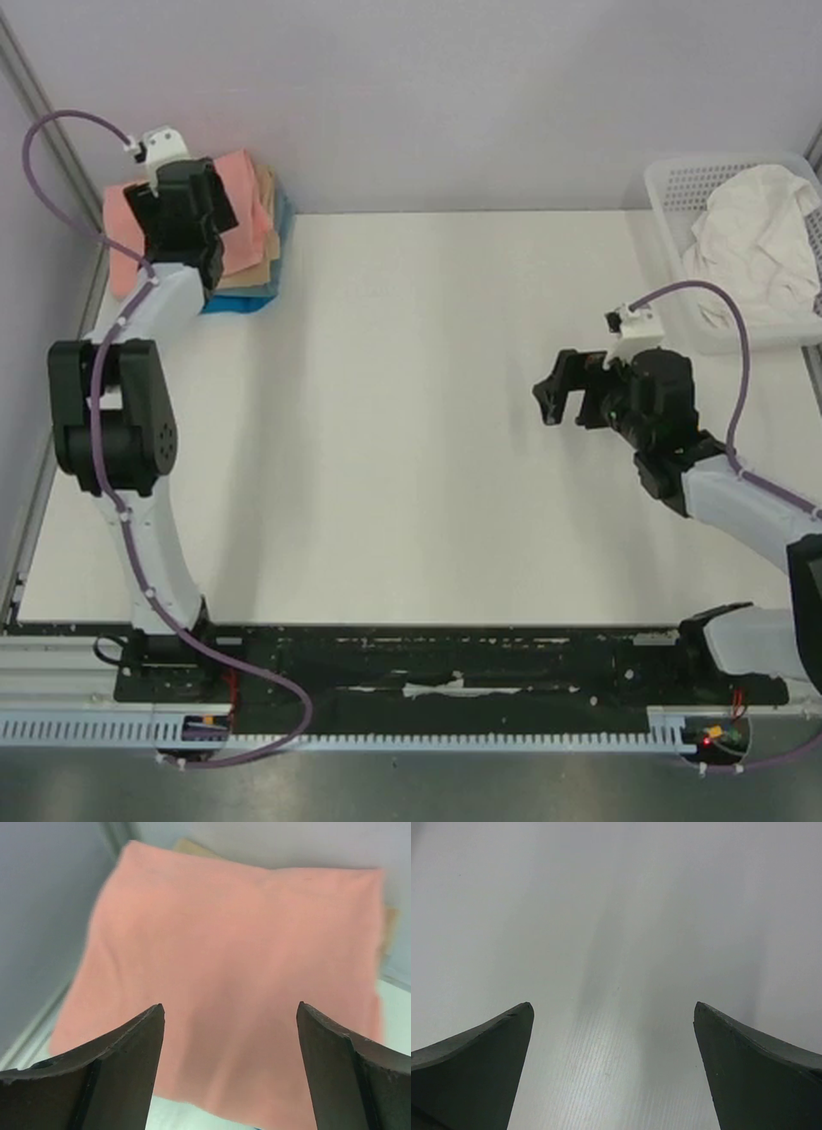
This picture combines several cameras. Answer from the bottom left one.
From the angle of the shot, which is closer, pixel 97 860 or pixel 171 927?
pixel 171 927

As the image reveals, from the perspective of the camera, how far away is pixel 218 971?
0.821ft

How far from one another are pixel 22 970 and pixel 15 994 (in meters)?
0.030

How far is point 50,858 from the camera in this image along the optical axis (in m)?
0.308

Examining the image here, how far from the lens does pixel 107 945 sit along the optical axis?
0.874 ft

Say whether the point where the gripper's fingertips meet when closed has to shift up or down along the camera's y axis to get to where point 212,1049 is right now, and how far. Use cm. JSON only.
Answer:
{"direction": "down", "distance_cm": 4.0}

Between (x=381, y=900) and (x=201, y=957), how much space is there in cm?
17.5

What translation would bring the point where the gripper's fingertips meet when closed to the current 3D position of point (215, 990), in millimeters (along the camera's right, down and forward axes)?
(-5, -6, 95)

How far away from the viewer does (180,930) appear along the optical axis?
0.272 m

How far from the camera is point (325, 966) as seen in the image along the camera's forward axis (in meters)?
0.232

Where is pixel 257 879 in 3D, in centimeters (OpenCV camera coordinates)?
(5.2, -9.7, 27.4)

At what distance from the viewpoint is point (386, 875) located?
0.220 metres

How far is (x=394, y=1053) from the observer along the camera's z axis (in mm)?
79

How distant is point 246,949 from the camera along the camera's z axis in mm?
253

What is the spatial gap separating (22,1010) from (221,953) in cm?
25.5

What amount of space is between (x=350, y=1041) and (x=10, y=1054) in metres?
0.367

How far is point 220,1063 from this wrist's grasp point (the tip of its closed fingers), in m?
0.088

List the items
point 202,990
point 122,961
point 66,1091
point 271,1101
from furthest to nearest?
point 122,961 → point 202,990 → point 271,1101 → point 66,1091

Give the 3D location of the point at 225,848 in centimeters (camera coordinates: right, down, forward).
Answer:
(2.2, -13.8, 30.0)

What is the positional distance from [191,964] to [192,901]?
0.067 meters

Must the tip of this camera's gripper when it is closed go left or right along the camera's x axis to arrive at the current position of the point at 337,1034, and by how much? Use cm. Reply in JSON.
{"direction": "right", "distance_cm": 3.3}

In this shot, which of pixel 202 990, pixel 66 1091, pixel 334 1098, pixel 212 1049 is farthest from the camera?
pixel 202 990

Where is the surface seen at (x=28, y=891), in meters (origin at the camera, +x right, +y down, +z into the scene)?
(-0.180, -0.087, 0.304)

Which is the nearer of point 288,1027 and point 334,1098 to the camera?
point 334,1098

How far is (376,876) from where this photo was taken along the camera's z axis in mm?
224

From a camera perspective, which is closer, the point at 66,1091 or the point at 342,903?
the point at 66,1091

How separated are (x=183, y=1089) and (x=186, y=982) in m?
0.089
